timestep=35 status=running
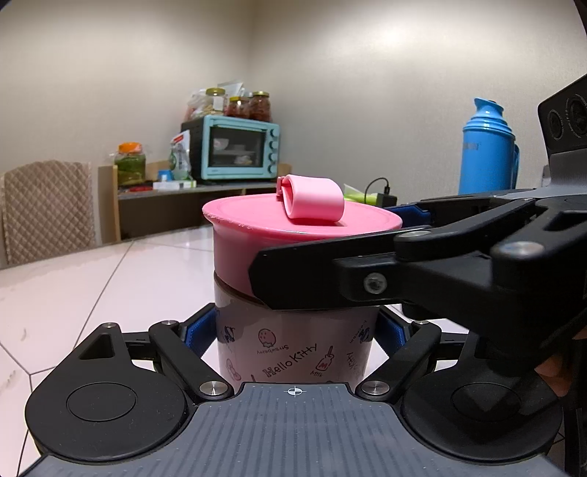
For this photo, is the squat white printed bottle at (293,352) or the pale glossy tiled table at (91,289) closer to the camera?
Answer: The squat white printed bottle is the nearer one.
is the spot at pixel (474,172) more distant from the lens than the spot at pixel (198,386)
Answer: Yep.
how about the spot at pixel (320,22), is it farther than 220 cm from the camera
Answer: Nope.
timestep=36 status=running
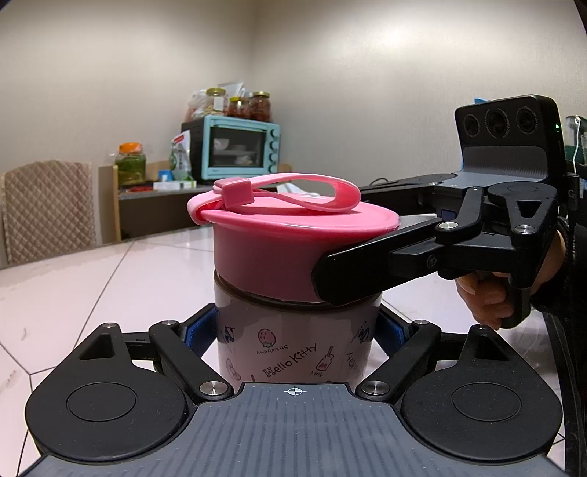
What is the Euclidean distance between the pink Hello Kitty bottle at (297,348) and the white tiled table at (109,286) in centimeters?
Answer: About 32.3 cm, straight-line.
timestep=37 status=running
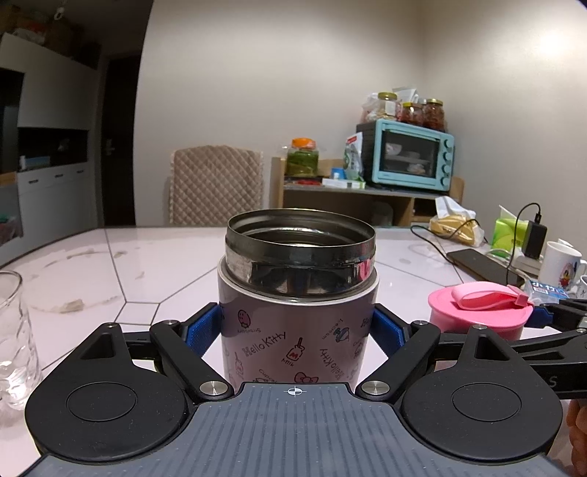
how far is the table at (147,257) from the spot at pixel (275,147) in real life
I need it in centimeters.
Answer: It's about 101.4 cm.
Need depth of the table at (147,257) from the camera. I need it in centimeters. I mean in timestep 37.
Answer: 40.2 cm, roughly.
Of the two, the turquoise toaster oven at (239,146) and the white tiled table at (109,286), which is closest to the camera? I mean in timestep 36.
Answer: It looks like the white tiled table is nearer.
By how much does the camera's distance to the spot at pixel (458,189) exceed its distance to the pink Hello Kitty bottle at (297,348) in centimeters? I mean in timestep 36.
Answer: The spot at pixel (458,189) is farther by 3.6 cm.
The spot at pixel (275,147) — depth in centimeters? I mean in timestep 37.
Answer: The camera is 128.3 cm from the spot at pixel (275,147).
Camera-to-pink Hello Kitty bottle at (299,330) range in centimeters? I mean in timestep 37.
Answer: The camera is 9.9 cm from the pink Hello Kitty bottle at (299,330).
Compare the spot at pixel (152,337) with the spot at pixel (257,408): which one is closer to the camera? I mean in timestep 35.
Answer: Looks like the spot at pixel (257,408).
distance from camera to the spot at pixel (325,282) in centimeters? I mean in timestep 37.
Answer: I'd say 9.9 cm.
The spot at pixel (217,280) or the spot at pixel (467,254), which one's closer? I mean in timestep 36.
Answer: The spot at pixel (467,254) is closer.
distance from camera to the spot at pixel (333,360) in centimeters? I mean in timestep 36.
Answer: It's 9.7 cm away.
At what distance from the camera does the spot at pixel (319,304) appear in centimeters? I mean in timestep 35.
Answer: The camera is 8.4 cm from the spot at pixel (319,304).
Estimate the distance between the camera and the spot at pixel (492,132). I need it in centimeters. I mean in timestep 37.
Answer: I'd say 88.8 cm.
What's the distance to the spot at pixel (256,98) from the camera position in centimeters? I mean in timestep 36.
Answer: Maybe 124.1 cm.
